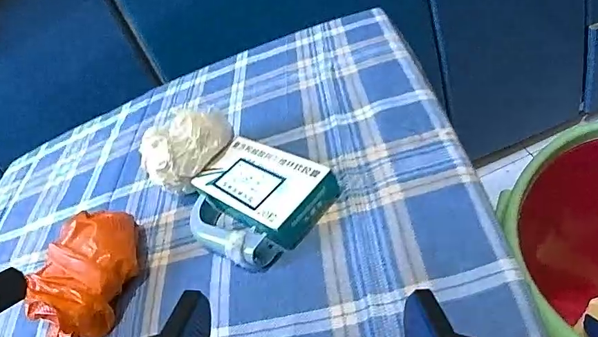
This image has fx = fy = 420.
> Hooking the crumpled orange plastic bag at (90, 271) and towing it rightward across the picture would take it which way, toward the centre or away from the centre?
Toward the centre
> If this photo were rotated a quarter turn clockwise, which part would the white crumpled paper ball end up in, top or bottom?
Top
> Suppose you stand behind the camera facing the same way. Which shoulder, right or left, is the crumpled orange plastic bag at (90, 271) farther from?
Right
